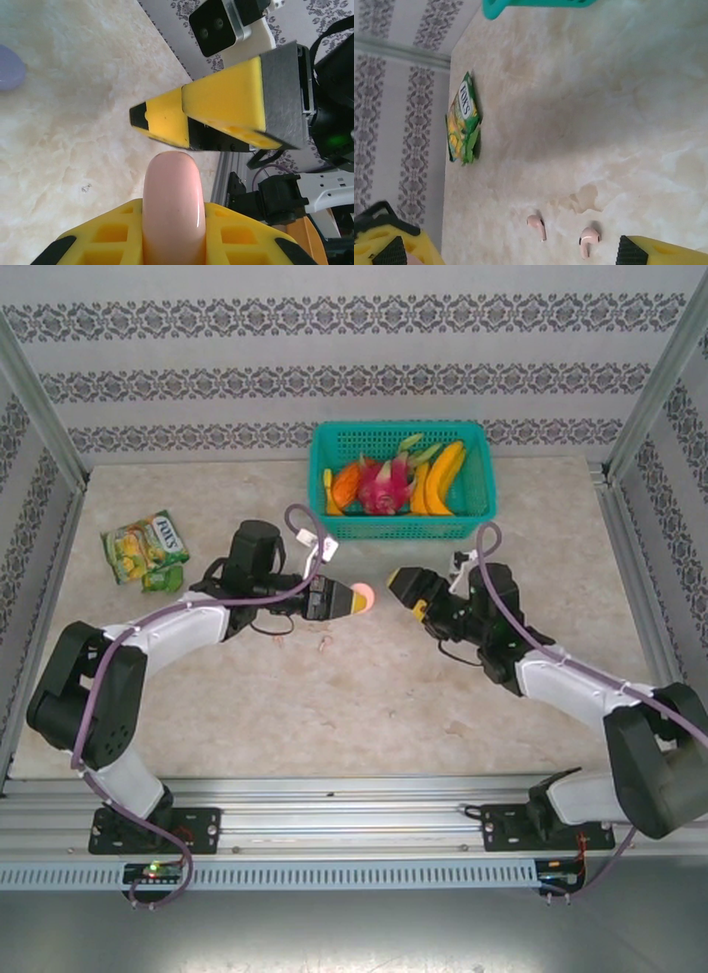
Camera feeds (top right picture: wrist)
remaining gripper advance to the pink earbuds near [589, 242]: 0.12 metres
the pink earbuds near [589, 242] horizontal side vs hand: Right
